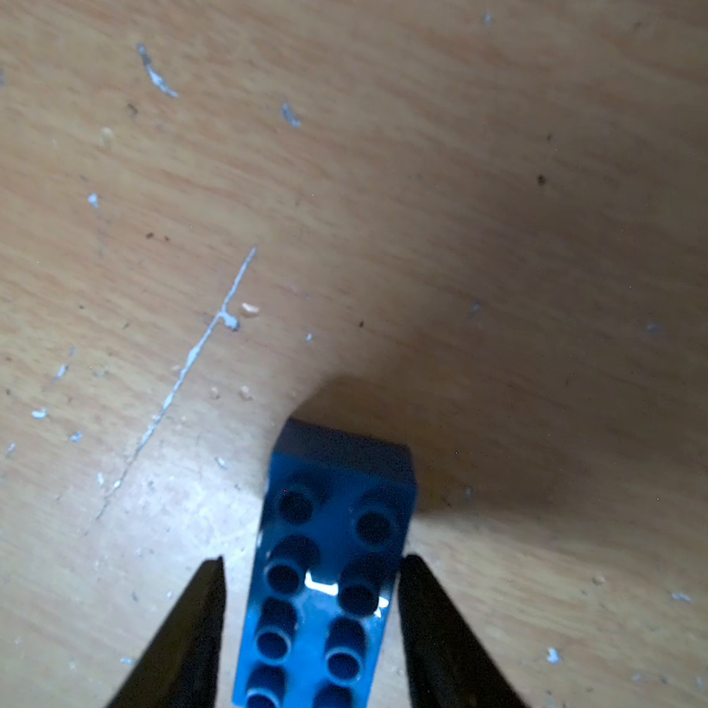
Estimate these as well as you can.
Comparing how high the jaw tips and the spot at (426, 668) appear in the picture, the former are higher.
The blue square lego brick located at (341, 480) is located 0.026 m from the end effector's fingertips.
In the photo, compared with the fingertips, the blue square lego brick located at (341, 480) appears higher.
